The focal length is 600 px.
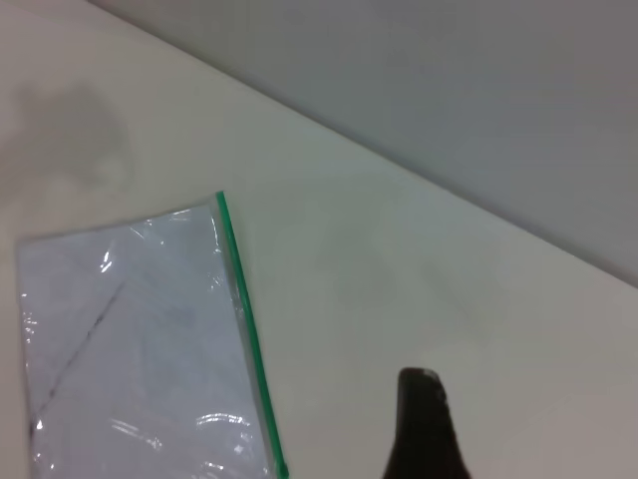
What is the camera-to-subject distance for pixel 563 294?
75.1 cm

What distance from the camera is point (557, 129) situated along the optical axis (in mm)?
625

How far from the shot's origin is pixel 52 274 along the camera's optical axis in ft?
2.19

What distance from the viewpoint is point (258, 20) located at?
0.73 m

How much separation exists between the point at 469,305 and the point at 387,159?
0.22 meters

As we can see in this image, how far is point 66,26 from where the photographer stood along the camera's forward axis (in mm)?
835

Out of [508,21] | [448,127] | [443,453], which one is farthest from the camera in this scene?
[448,127]

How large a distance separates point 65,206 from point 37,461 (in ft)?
0.93

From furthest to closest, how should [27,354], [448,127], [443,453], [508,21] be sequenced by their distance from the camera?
[448,127]
[27,354]
[508,21]
[443,453]

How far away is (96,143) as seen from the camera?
75.5 cm

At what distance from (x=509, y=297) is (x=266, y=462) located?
0.35 metres

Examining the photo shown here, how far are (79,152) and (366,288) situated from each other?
0.39m

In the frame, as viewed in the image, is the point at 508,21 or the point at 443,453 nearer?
the point at 443,453

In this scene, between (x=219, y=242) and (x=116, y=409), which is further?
(x=219, y=242)

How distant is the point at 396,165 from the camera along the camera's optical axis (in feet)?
2.64

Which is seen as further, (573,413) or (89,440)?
(573,413)

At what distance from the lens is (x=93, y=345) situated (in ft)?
2.10

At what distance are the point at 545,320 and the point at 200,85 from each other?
1.756 ft

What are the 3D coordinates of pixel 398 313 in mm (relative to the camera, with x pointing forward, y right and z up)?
(707, 99, -81)

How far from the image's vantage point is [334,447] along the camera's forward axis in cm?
62.7

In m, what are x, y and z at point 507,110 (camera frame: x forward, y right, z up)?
(0.638, 0.203, 0.141)

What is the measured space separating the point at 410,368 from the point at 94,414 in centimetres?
33.4

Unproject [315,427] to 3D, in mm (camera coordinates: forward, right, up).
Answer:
(633, 2, -190)
